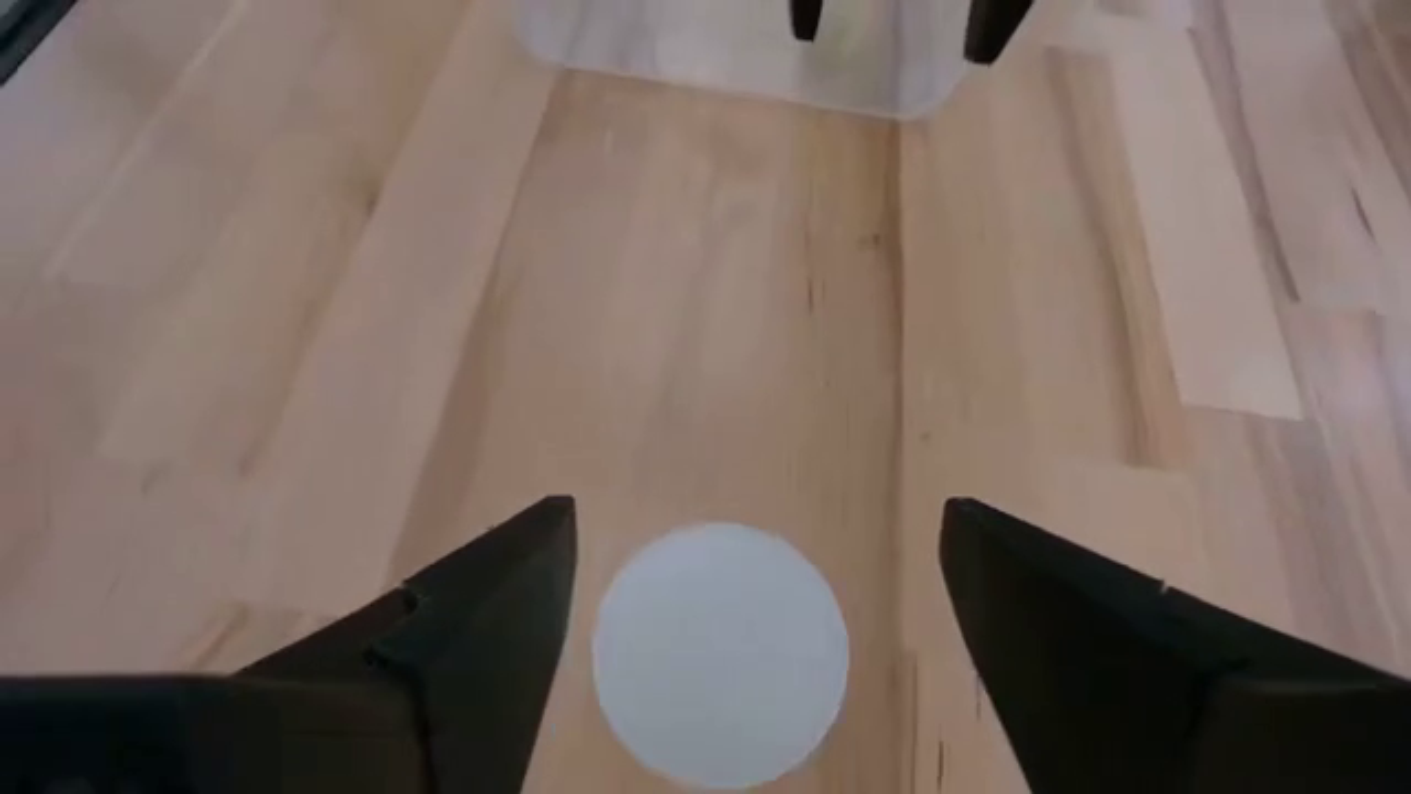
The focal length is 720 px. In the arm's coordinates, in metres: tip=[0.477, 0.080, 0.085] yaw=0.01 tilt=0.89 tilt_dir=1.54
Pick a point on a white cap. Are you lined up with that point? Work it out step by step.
White cap: pixel (722, 649)
Spot straight below the gripper: (750, 572)
Gap right in the image ~ -0.005 m
Gap up in the image ~ -0.013 m
Image right, in the arm's axes = (cos(yaw), sin(yaw)) = (cos(0.01), sin(0.01)) = (1.000, 0.010)
Image up, in the arm's axes = (-sin(yaw), cos(yaw)) = (-0.010, 1.000)
Move = gap right * image right + gap up * image up = -0.005 * (1.000, 0.010) + (-0.013) * (-0.010, 1.000) = (-0.005, -0.013) m
Goal = tip + move = (0.477, 0.080) + (-0.005, -0.013) = (0.472, 0.067) m
Distance to move = sqrt((-0.005)**2 + (-0.013)**2) = 0.014 m
Lined up (within 0.02 m)? 0.014 < 0.02, so yes
